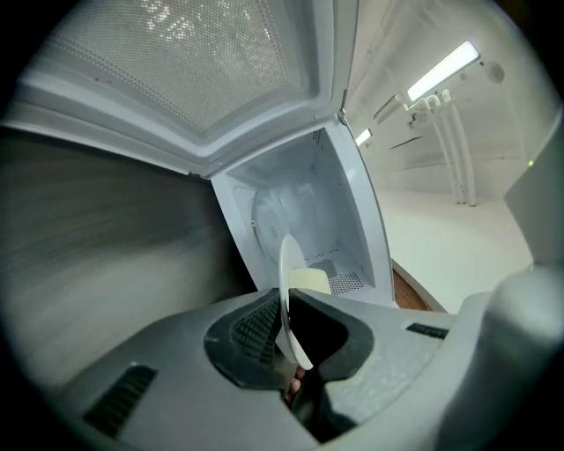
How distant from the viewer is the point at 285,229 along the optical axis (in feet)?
1.479

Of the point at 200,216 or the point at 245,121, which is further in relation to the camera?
the point at 200,216

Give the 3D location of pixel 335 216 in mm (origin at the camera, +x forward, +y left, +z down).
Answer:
(422, -173, -24)

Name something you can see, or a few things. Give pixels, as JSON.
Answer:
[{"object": "tube light", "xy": [445, 71]}]

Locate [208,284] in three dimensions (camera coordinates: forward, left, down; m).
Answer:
(0.158, 0.101, 0.083)

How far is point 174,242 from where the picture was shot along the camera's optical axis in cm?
13.3

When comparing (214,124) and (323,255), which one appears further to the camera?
(323,255)

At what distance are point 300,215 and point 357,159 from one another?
1.042ft

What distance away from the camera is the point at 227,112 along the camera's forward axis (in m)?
0.118

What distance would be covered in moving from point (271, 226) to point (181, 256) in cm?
22.6

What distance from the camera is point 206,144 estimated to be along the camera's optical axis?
150mm

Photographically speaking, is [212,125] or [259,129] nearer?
[212,125]

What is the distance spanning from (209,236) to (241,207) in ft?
0.248

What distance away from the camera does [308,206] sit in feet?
1.526

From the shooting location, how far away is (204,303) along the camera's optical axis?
0.141 metres

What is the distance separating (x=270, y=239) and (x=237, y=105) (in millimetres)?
251

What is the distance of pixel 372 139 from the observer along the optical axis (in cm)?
246.1

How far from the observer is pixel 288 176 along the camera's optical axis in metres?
0.429
